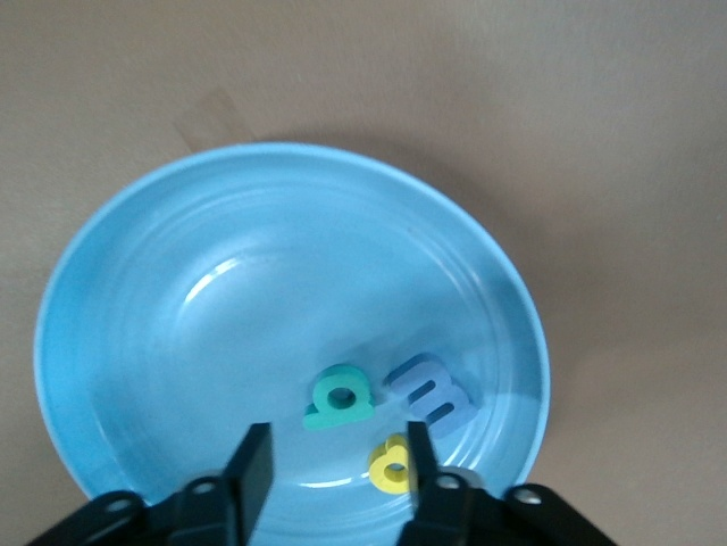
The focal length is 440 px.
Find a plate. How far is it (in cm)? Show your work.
Pixel: (227, 284)
Edge pixels: (34, 344), (545, 344)
Size in pixels = 545 - 34 = 511 px
True size ≈ 18.7 cm
Depth = focal length × true size / size in pixels = 440 × 18.7 / 511 = 16.1 cm
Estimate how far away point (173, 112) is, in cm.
16.0
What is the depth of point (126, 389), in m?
0.185
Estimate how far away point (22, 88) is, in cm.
15.9
